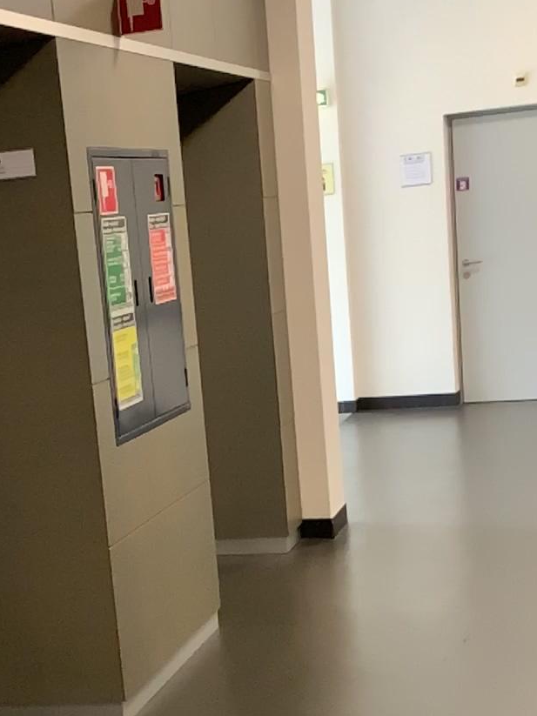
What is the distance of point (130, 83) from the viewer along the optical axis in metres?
4.67

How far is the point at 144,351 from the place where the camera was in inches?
186

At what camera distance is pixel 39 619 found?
424 cm

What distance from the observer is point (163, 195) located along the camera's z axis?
16.3ft

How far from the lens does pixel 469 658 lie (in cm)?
464

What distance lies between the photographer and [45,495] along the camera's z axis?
418cm
